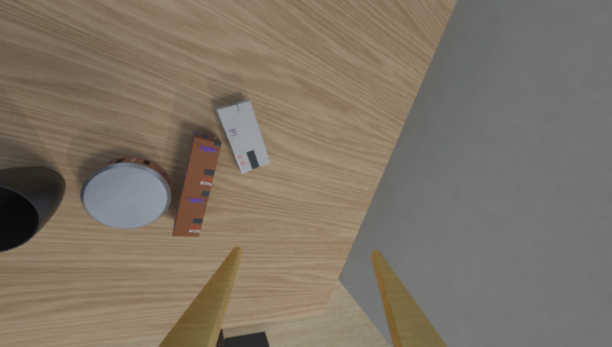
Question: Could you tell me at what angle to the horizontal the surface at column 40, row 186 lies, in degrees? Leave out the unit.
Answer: 86

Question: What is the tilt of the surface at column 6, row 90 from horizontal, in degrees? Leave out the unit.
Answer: 0

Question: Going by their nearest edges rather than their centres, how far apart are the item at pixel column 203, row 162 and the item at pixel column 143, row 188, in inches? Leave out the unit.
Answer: 0.4

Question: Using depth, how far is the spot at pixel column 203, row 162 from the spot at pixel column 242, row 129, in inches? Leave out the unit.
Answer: 2.6

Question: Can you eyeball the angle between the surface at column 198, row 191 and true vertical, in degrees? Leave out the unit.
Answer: 90

